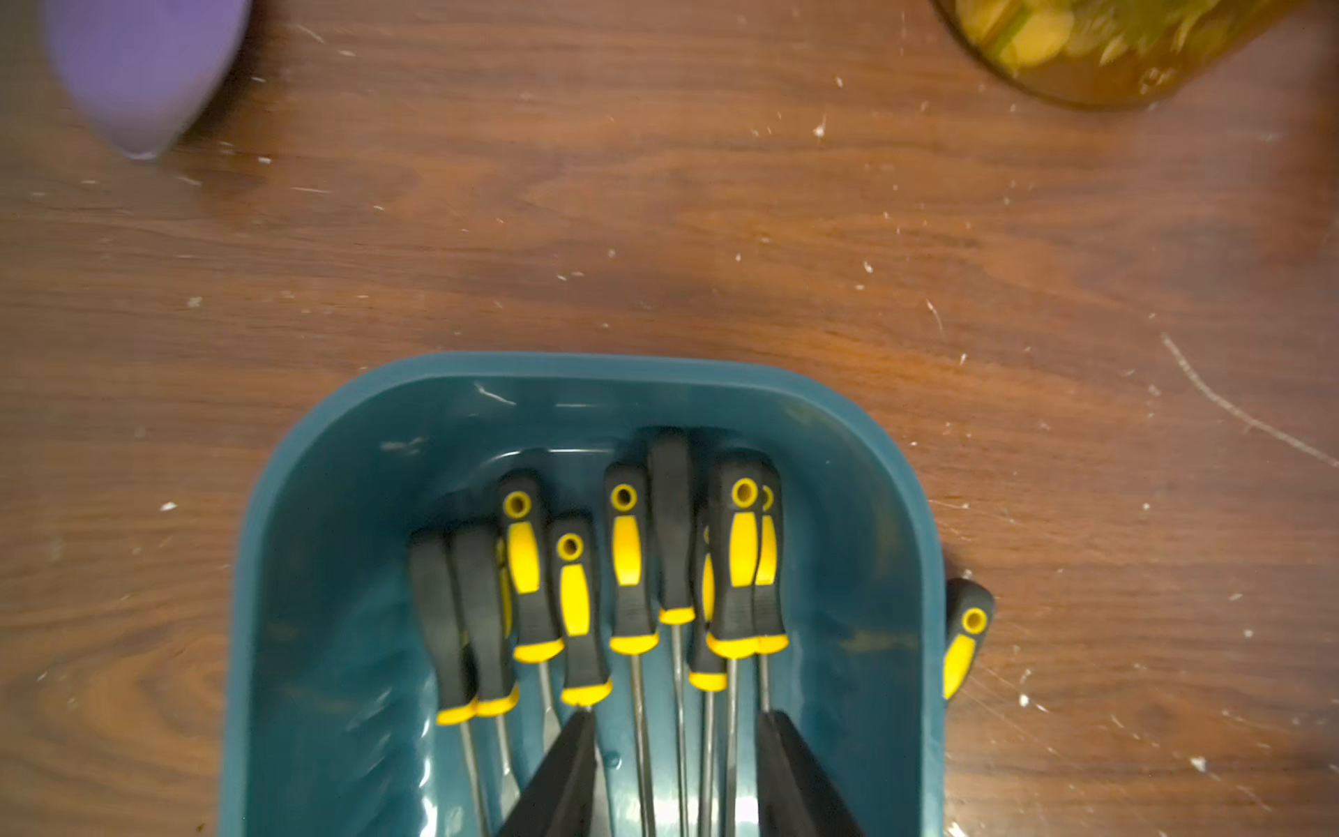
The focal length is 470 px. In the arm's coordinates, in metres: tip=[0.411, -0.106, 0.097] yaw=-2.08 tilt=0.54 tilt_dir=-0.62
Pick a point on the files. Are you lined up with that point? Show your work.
Files: at (630, 566)
Going straight down, the gripper lands at: (658, 627)
Offset right in the picture ≈ -0.008 m
Offset up in the picture ≈ 0.019 m
Picture right, in the arm's axes = (cos(yaw), sin(yaw)) = (cos(-2.08), sin(-2.08)) = (-0.487, -0.873)
Picture up, in the arm's axes = (-sin(yaw), cos(yaw)) = (0.873, -0.487)
Move = offset right · picture right + offset up · picture up = -0.008 · (-0.487, -0.873) + 0.019 · (0.873, -0.487) = (0.020, -0.002) m
New position = tip + move = (0.411, -0.106) + (0.020, -0.002) = (0.431, -0.108) m
Length of the move = √(0.020² + (-0.002)²) = 0.02010 m
Lined up (within 0.02 m)? 0.02010 ≥ 0.02, so no
